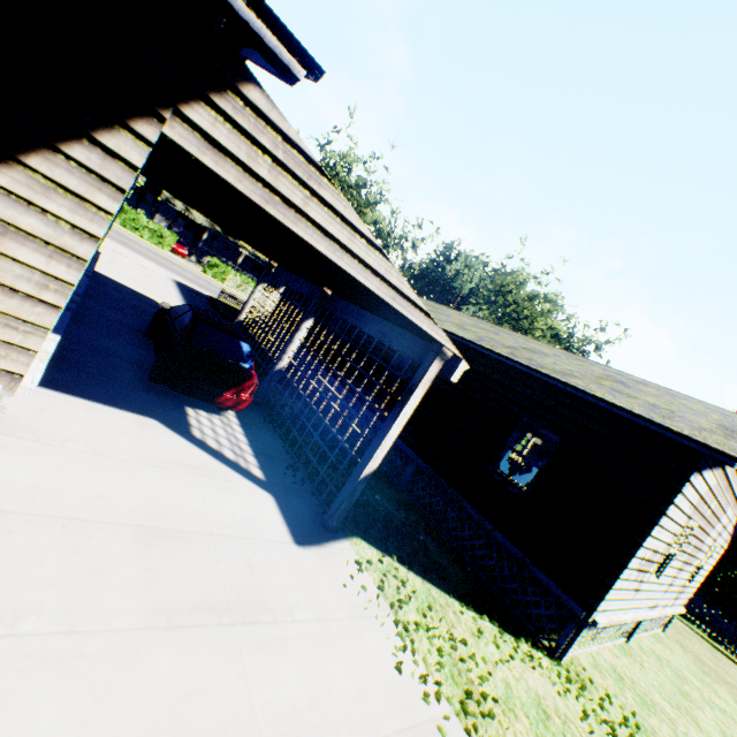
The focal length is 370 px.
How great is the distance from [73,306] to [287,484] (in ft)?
15.2

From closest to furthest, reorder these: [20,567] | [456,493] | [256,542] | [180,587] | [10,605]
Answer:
[10,605], [20,567], [180,587], [256,542], [456,493]

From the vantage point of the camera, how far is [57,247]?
10.2ft

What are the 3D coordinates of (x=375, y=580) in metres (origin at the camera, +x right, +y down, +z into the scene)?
(0.12, 3.35, 5.81)

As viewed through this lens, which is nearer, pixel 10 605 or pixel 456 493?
pixel 10 605

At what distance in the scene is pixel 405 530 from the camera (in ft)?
26.6

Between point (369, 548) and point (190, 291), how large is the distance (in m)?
19.8

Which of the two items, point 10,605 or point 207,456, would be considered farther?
point 207,456

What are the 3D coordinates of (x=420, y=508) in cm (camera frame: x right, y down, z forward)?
(141, 376, 989)

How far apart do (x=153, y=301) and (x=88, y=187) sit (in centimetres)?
1279

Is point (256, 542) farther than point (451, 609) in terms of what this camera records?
No

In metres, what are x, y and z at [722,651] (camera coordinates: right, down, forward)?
(14.83, 11.84, 15.43)

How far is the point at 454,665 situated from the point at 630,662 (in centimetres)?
681

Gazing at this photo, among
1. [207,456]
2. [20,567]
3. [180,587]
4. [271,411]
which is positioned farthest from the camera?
[271,411]

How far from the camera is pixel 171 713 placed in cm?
275

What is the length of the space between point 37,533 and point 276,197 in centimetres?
394

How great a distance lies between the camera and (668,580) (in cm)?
931

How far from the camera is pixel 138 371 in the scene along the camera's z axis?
7.80m

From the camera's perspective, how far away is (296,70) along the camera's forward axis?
244 centimetres

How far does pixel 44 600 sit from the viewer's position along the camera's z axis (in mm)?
2951

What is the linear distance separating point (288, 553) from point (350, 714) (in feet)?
6.69

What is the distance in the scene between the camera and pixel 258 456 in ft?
24.2

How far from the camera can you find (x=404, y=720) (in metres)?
3.83
